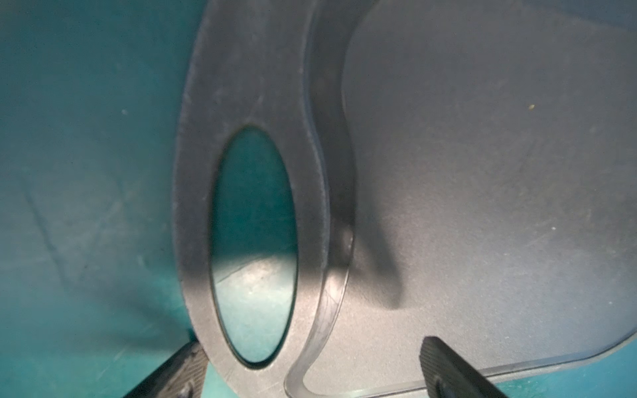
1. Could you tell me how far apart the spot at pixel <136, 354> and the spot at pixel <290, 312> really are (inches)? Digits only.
2.6
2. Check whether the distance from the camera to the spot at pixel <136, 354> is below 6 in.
yep
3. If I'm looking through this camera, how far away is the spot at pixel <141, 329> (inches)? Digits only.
3.4
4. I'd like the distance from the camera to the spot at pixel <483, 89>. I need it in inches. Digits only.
2.6
